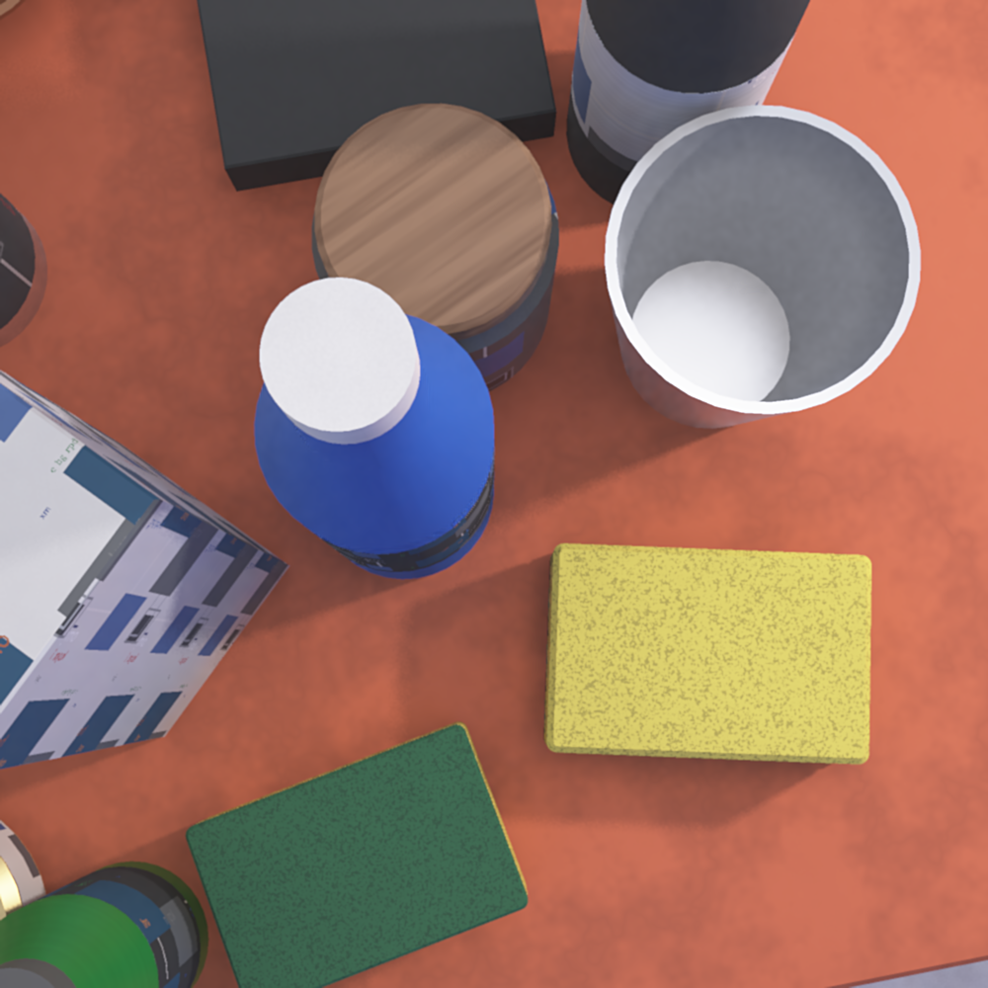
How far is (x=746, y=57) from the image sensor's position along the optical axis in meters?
0.41

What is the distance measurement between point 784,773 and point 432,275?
208 millimetres

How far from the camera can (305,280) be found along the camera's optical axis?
0.54 meters

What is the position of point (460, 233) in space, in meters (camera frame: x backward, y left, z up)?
(-0.441, 0.009, 0.072)

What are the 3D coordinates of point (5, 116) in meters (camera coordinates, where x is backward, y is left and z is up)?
(-0.549, 0.169, 0.130)

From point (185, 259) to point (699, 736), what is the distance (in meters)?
0.23

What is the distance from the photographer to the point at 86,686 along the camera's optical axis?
1.227ft

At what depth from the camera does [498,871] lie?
1.598ft

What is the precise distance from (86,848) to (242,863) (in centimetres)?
6.6

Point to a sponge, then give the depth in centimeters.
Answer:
(708, 653), 49.6 centimeters

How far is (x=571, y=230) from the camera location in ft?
1.79

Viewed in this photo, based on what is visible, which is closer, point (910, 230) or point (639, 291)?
point (910, 230)

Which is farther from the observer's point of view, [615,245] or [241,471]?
[241,471]

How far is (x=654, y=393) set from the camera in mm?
488

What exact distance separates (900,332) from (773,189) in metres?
0.07

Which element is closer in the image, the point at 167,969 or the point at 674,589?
the point at 167,969

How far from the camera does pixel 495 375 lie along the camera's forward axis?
1.673ft

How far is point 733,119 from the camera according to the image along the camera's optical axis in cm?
43.6
